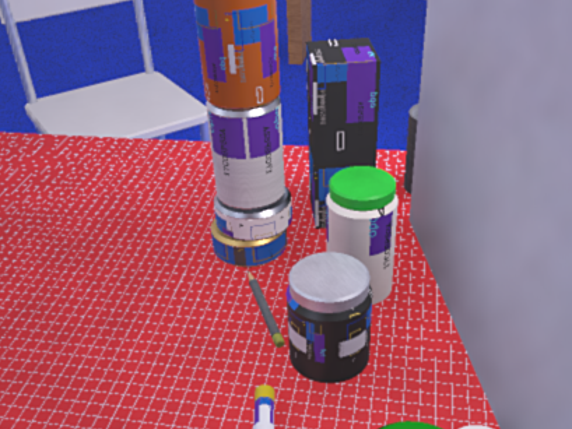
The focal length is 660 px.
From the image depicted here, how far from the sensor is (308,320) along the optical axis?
0.538 metres

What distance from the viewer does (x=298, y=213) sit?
81.8 cm

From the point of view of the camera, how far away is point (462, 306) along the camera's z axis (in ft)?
1.999

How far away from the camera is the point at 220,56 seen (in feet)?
2.000

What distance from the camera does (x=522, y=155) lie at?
0.456m

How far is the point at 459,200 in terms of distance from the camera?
0.598 meters

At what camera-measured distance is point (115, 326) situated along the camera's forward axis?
25.80 inches

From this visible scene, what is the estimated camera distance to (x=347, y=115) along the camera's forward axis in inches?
28.00

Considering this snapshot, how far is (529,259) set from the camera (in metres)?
0.453
